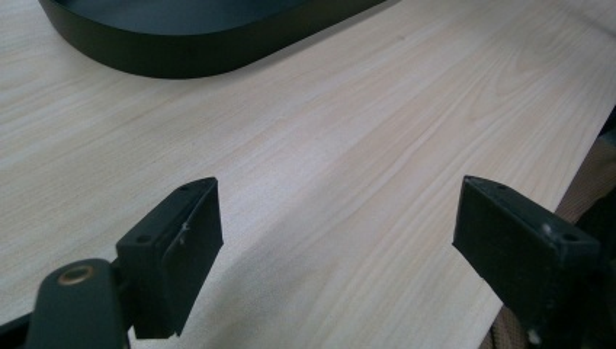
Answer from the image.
Camera-to-tray at column 180, row 61 range?
[A] 17 cm [B] 24 cm [C] 12 cm [D] 34 cm
A

I want to know how far the spot at column 504, row 63 is from the camera.
[A] 48 cm [B] 25 cm [C] 92 cm [D] 178 cm
B

The spot at column 555, row 93 vs the spot at column 238, row 131, which is nearer the lens?
[A] the spot at column 238, row 131 [B] the spot at column 555, row 93
A

